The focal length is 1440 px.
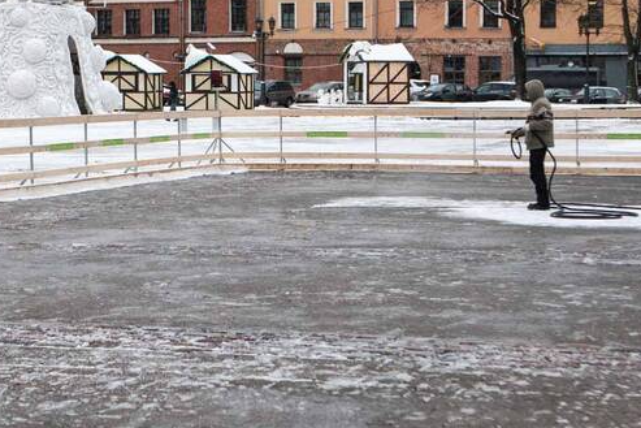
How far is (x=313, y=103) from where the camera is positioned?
224 ft

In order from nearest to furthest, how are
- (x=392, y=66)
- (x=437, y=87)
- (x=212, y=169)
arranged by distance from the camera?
(x=212, y=169), (x=392, y=66), (x=437, y=87)

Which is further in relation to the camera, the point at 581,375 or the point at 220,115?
the point at 220,115

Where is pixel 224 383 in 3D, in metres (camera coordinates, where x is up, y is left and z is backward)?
(-0.91, 0.52, -7.74)

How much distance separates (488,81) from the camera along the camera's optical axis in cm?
7430

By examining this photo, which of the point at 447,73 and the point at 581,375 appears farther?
the point at 447,73

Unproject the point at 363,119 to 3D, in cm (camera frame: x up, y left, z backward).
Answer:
(330, -148, -5032)

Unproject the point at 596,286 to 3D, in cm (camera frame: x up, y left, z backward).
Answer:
(-58, -221, -1180)

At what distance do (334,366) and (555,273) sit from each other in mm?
4805

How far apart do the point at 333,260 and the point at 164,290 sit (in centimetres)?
242

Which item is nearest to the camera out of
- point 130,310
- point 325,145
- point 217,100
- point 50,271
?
point 130,310

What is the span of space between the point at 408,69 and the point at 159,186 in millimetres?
33958

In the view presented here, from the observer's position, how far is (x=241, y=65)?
56809 mm

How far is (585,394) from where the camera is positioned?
7.54 metres

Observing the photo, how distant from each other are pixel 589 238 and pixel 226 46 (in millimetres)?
63469

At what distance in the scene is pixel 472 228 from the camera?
16757 millimetres

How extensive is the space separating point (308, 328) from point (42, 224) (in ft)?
27.2

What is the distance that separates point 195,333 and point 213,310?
103cm

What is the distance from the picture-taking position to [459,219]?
17.9 meters

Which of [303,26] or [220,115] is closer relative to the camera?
[220,115]

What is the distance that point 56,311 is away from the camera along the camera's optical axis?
10348 mm

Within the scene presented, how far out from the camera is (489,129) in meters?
44.8

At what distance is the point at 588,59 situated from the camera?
63.5 meters
